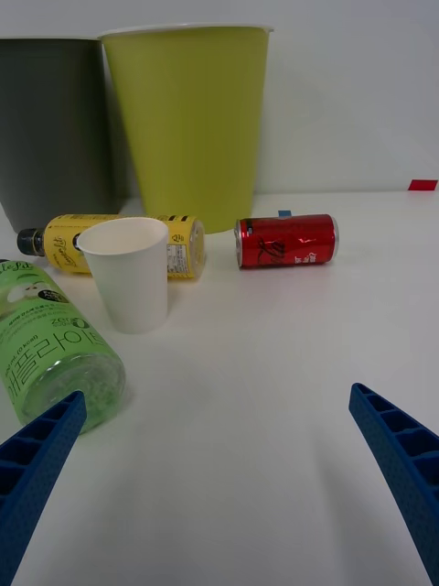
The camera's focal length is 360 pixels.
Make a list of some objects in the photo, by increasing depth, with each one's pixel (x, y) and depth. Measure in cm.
1. green plastic bottle: [48, 350]; 19.9 cm
2. white paper cup: [126, 258]; 25.9 cm
3. red soda can: [304, 239]; 37.2 cm
4. yellow bottle: [57, 242]; 37.2 cm
5. yellow-green bin: [189, 97]; 38.7 cm

